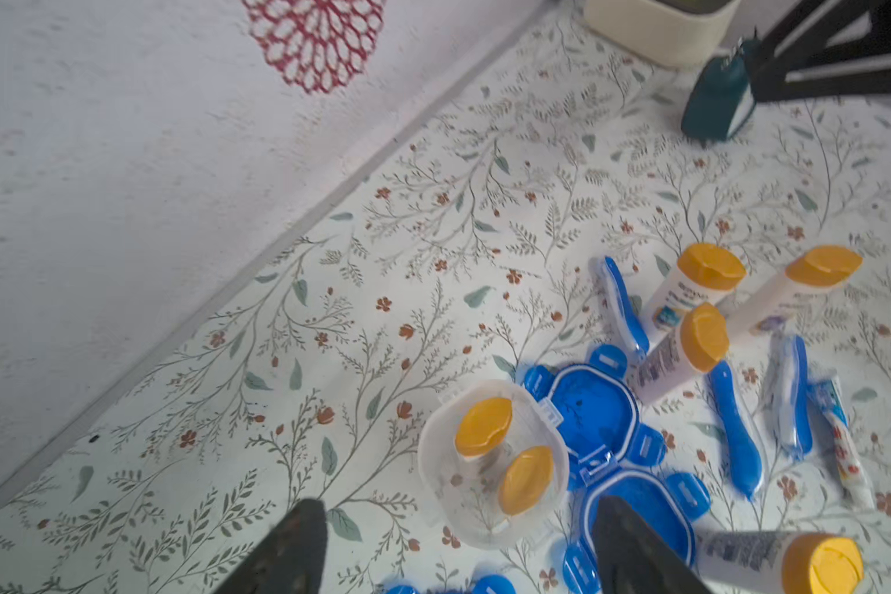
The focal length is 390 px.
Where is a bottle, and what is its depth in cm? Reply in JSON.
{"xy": [805, 569], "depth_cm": 20.3}
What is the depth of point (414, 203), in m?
0.474
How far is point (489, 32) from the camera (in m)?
0.599
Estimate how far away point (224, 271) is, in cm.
41.5
